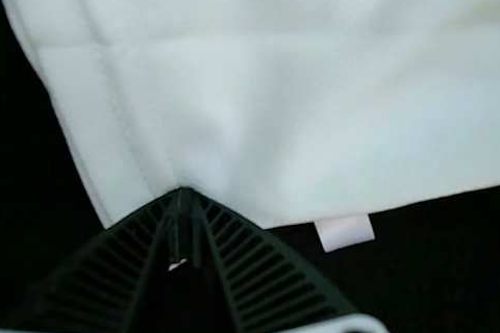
The small white tag appears at a camera distance of sixteen centimetres.
